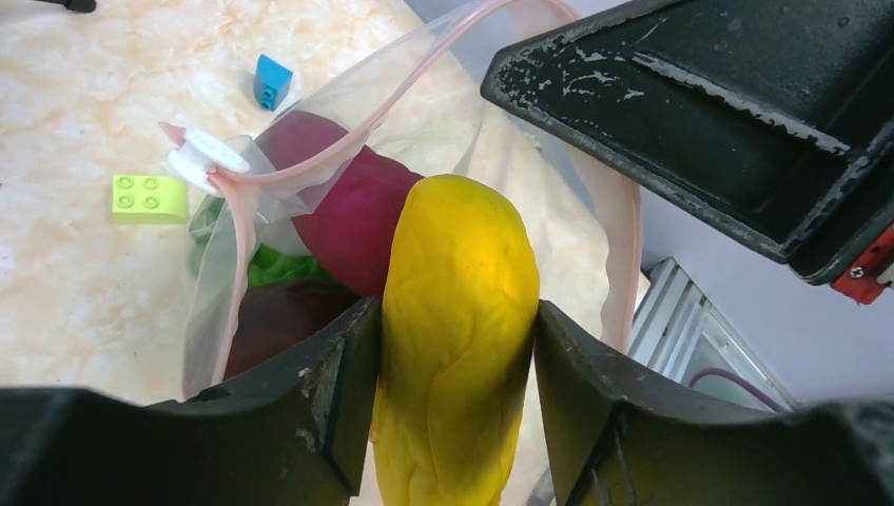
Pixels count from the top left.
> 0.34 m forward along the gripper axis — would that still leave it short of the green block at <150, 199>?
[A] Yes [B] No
B
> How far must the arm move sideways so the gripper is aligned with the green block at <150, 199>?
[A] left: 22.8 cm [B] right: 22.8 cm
A
